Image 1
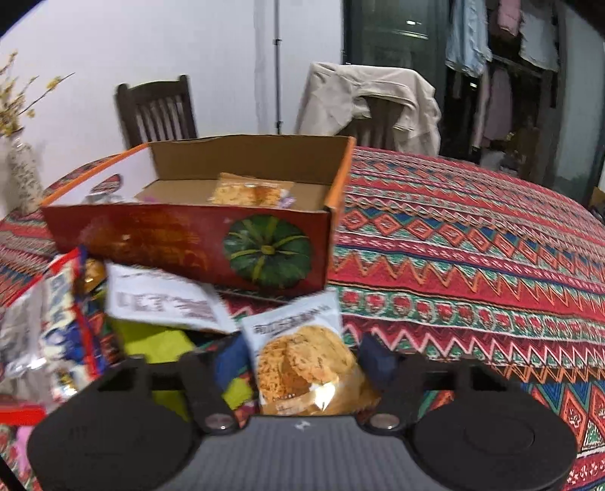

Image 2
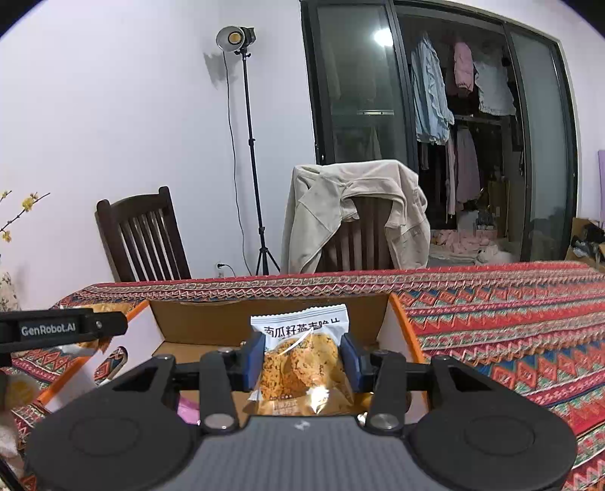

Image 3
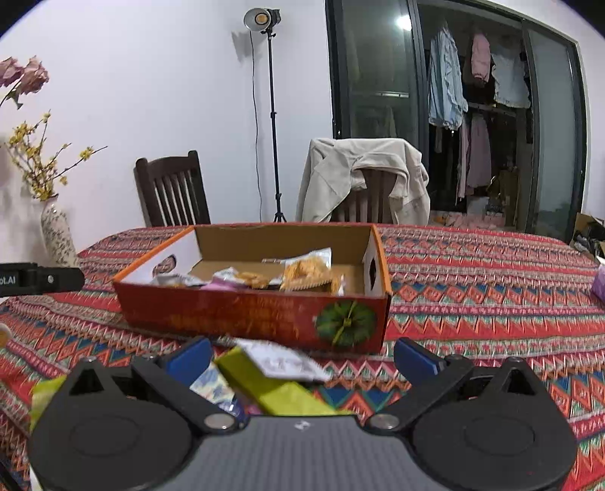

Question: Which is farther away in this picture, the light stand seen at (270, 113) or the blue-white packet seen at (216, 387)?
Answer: The light stand

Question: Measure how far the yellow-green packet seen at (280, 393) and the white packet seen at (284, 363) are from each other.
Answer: Around 0.029 m

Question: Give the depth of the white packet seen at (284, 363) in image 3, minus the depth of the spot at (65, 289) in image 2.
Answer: -0.330 m

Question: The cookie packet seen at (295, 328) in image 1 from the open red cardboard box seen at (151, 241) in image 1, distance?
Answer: Around 0.136 m

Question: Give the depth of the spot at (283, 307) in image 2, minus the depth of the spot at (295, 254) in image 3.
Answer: -0.153 m

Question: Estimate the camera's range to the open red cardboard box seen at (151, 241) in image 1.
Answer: Around 0.193 m

